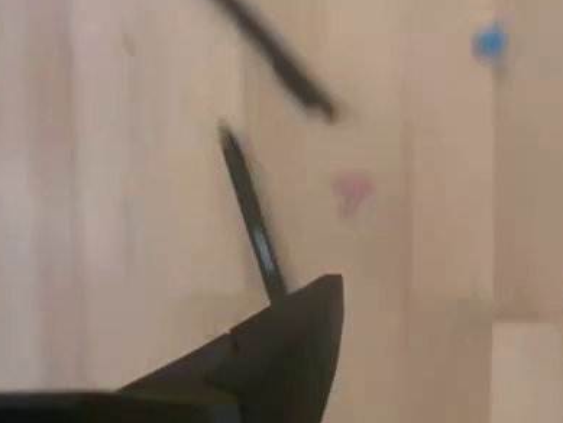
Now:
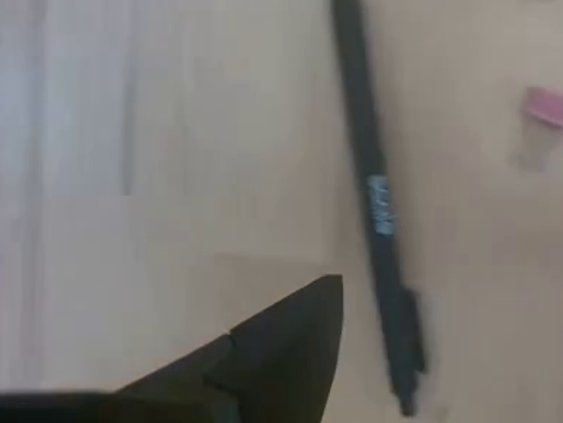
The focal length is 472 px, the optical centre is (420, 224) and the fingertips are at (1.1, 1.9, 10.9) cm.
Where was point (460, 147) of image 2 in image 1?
[307, 214]
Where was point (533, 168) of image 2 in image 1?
[352, 222]
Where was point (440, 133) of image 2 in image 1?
[294, 208]
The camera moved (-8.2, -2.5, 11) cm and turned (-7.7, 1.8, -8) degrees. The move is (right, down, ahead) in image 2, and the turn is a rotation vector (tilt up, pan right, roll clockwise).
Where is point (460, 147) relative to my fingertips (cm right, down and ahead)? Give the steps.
In image 1: (307, 214)
Lens distortion: small
With the camera's turn undone = (307, 214) rotated by (7.7, -1.8, 8) degrees = (297, 133)
Shift in x = 297 − 460 = -163 px
Pixels from centre = 297 − 420 = -123 px
Depth = (focal length × move right − pixels from centre × move ahead) / shift = (472 × (-8.2) − (-123) × 11) / (-163) = (-3870.4 − (-1353)) / (-163) = -2517.4 / (-163) = 15.4 cm
Right of the camera = (x − centre x) × depth / focal length = (460 − 420) × 15.4 / 472 = 1.3 cm
Down from the camera = (y − centre y) × depth / focal length = (147 − 224) × 15.4 / 472 = -2.5 cm
From the fingertips = (right, down, depth) − fingertips = (1.3, -2.5, 15.4) − (1.1, 1.9, 10.9) = (0.2, -4.4, 4.5) cm
Between the fingers? no
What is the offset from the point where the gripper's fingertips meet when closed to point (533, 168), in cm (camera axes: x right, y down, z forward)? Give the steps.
In image 1: (352, 222)
Lens distortion: small
With the camera's turn undone = (352, 222) rotated by (7.7, -1.8, 8) degrees = (341, 147)
Shift in x = 341 − 533 = -192 px
Pixels from centre = 341 − 420 = -79 px
Depth = (focal length × move right − pixels from centre × move ahead) / shift = (472 × (-8.2) − (-79) × 11) / (-192) = (-3870.4 − (-869)) / (-192) = -3001.4 / (-192) = 15.6 cm
Right of the camera = (x − centre x) × depth / focal length = (533 − 420) × 15.6 / 472 = 3.7 cm
Down from the camera = (y − centre y) × depth / focal length = (168 − 224) × 15.6 / 472 = -1.9 cm
From the fingertips = (right, down, depth) − fingertips = (3.7, -1.9, 15.6) − (1.1, 1.9, 10.9) = (2.6, -3.8, 4.7) cm
Between the fingers? no
